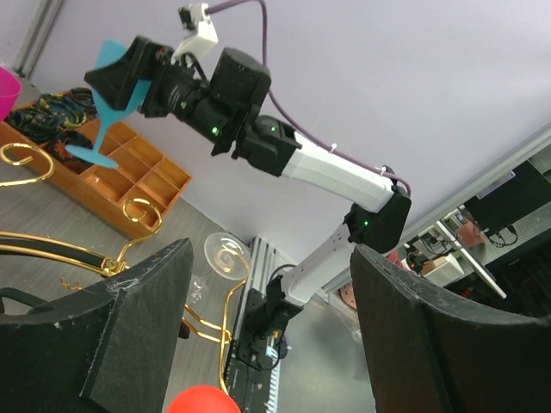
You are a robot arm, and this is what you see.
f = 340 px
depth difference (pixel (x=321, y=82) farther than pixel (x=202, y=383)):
177 millimeters
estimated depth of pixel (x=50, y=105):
683 millimeters
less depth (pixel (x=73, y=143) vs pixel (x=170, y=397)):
Pixel (x=170, y=397)
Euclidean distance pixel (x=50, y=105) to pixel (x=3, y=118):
192 millimeters
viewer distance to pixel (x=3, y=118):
511 millimeters
